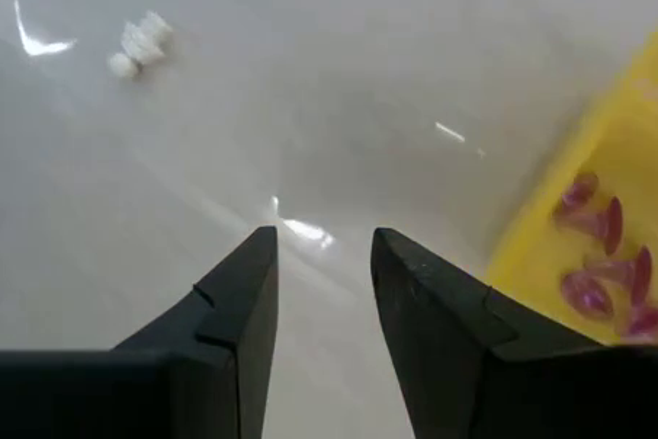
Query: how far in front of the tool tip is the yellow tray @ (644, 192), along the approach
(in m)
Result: around 0.080 m
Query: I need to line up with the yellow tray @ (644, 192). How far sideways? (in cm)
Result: right 13.2 cm
